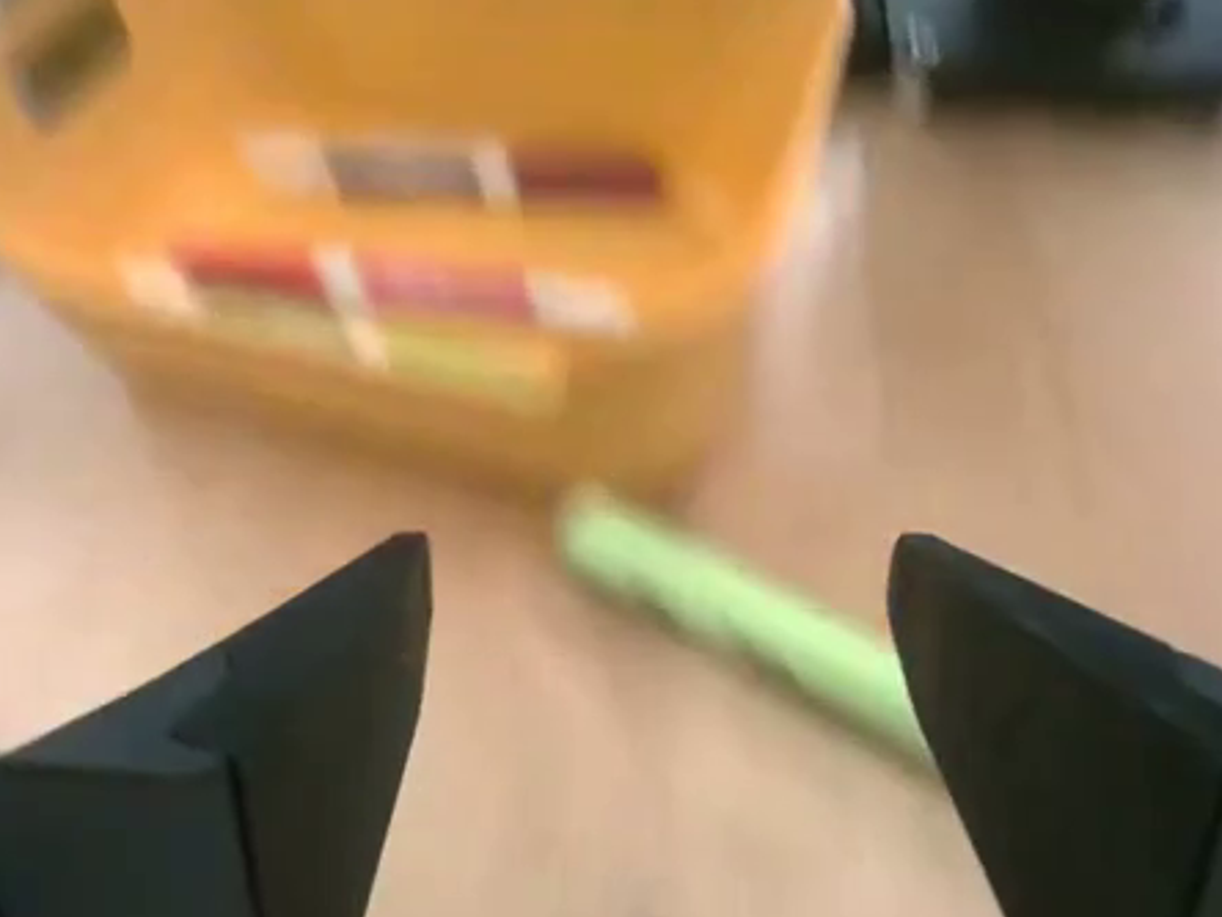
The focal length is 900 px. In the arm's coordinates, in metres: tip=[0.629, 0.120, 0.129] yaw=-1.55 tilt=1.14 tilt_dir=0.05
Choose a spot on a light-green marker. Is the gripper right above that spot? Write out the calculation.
Light-green marker: at (738, 618)
Spot straight below the gripper: (639, 869)
Gap right in the image ~ 0.023 m
Gap up in the image ~ 0.045 m
Image right, in the arm's axes = (cos(yaw), sin(yaw)) = (cos(-1.55), sin(-1.55)) = (0.021, -1.000)
Image up, in the arm's axes = (-sin(yaw), cos(yaw)) = (1.000, 0.021)
Move = gap right * image right + gap up * image up = 0.023 * (0.021, -1.000) + 0.045 * (1.000, 0.021) = (0.045, -0.022) m
New position = tip + move = (0.629, 0.120) + (0.045, -0.022) = (0.674, 0.098) m
Distance to move = sqrt(0.045**2 + (-0.022)**2) = 0.050 m
Lined up (within 0.02 m)? 0.050 >= 0.02, so no
